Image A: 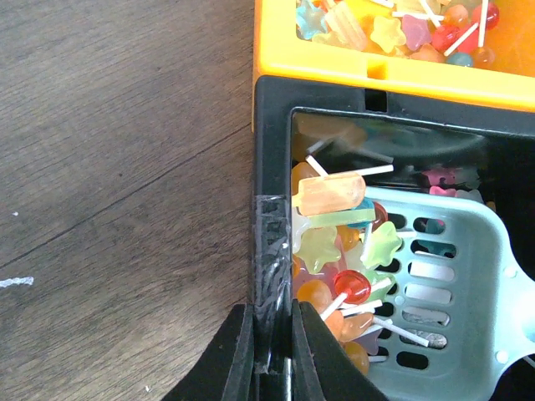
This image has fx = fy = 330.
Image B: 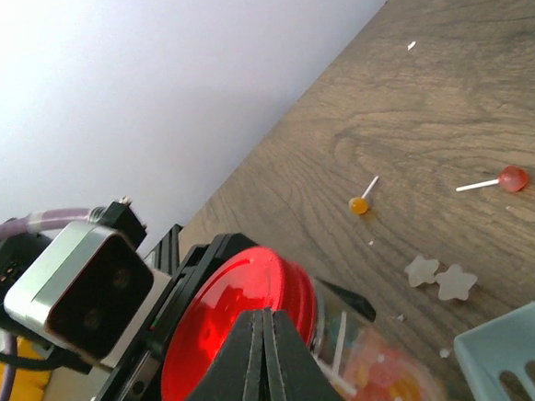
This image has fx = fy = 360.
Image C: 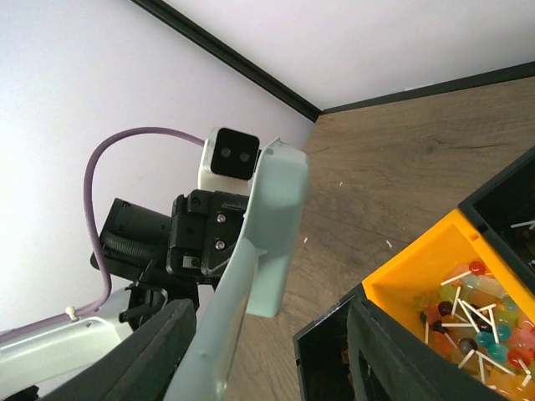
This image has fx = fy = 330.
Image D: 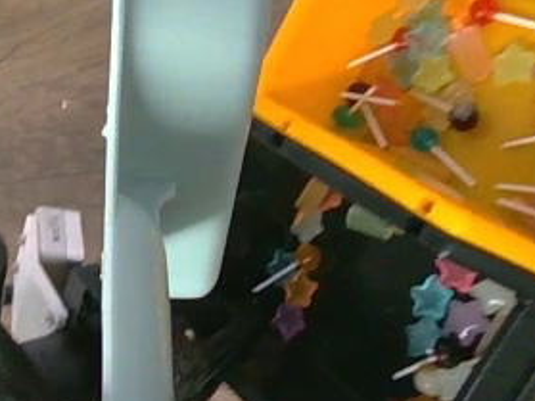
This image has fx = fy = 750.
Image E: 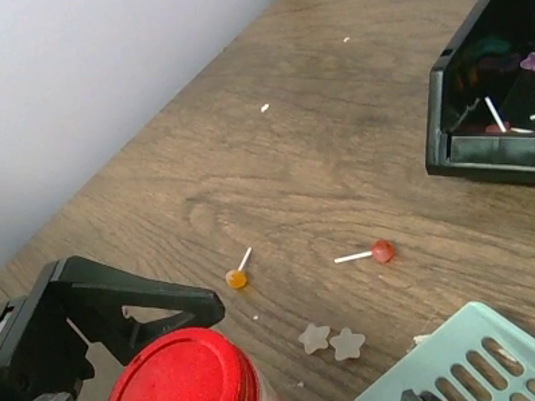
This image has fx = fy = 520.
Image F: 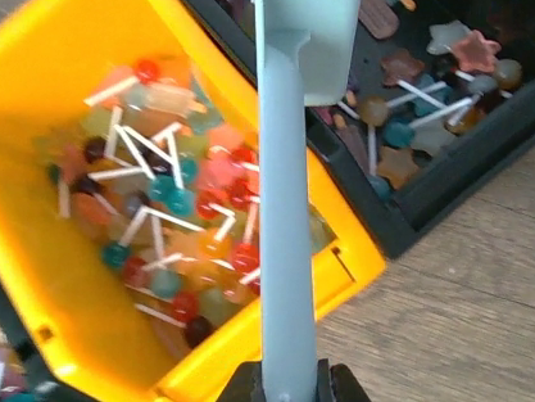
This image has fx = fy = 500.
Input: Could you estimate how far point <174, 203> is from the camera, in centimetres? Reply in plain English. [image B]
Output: Point <174, 203> has a depth from the camera of 67.7 centimeters.
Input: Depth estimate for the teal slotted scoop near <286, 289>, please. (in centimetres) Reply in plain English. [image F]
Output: From where the picture was taken, the teal slotted scoop near <286, 289> is about 8.7 centimeters away.
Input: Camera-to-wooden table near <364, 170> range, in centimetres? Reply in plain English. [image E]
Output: The wooden table near <364, 170> appears at a camera distance of 43.2 centimeters.
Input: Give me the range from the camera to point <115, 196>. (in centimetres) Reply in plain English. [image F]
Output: The camera depth at point <115, 196> is 26.1 centimeters.
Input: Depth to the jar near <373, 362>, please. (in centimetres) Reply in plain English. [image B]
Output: Seen from the camera, the jar near <373, 362> lies at a depth of 12.1 centimeters.
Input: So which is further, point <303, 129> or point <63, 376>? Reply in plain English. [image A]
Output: Between point <63, 376> and point <303, 129>, the one that lies farther from the camera is point <63, 376>.
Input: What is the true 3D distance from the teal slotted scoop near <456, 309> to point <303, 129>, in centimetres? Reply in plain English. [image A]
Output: The segment joining the teal slotted scoop near <456, 309> and point <303, 129> has a length of 10.7 centimeters.
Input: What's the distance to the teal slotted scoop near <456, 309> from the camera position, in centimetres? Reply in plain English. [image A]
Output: As far as I can tell, the teal slotted scoop near <456, 309> is 14.2 centimeters from the camera.
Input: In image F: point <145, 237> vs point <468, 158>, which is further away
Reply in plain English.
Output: In terms of distance to the camera, between point <145, 237> and point <468, 158> the larger belongs to point <145, 237>.
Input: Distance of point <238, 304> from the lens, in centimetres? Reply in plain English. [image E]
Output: Point <238, 304> appears at a camera distance of 39.0 centimeters.
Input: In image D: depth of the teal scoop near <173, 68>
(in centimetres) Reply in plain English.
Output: The teal scoop near <173, 68> has a depth from the camera of 10.9 centimeters.
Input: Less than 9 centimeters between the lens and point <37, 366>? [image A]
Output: no
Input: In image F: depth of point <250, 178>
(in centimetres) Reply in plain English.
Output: The estimated depth of point <250, 178> from the camera is 24.7 centimeters.
